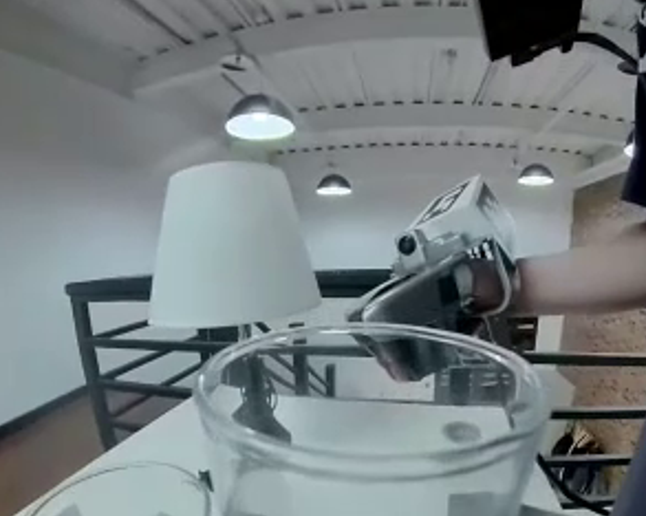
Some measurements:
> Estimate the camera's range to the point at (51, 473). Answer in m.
1.48
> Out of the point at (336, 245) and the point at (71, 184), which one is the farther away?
point at (336, 245)
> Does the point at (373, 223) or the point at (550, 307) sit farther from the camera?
point at (373, 223)
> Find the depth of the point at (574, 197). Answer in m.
4.41
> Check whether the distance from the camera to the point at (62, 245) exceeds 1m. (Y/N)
Y.
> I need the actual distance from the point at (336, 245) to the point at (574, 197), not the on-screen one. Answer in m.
3.70
